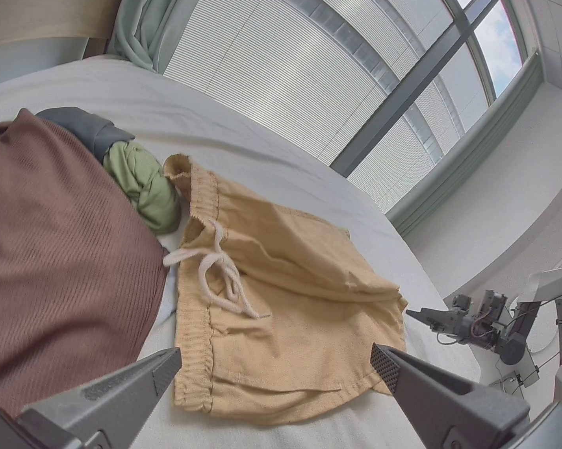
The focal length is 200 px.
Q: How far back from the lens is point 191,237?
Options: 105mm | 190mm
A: 190mm
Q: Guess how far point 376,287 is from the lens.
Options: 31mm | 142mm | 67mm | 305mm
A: 305mm
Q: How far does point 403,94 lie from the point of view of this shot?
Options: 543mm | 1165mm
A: 1165mm
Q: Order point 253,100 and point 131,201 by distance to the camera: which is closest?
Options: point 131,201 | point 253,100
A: point 131,201
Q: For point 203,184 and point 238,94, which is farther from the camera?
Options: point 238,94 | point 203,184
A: point 238,94
